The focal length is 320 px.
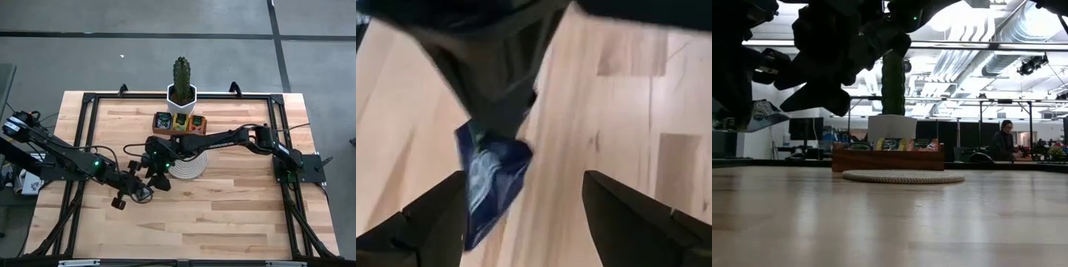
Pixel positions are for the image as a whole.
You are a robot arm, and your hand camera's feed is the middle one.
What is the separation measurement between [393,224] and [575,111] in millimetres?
172

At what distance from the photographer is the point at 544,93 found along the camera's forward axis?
0.777ft

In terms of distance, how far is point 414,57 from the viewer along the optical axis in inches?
11.74

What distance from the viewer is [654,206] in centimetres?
8.1

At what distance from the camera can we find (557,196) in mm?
205

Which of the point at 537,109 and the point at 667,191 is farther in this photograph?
the point at 537,109

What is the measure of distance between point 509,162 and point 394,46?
25.0 centimetres

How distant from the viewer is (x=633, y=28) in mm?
233

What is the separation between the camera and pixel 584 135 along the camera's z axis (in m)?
0.215

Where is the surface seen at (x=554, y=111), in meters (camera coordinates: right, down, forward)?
(0.014, -0.016, 0.229)

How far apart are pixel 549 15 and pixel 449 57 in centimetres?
4.0

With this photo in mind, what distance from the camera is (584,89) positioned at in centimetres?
22.7

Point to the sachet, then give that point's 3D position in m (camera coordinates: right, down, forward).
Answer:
[494,179], at (-0.017, 0.019, 0.132)

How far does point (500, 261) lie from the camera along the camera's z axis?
20.0 cm

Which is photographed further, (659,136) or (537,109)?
(537,109)

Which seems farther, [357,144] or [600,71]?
[357,144]

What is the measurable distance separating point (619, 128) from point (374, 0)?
158mm

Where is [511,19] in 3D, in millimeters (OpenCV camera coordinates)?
(-6, -31, 86)
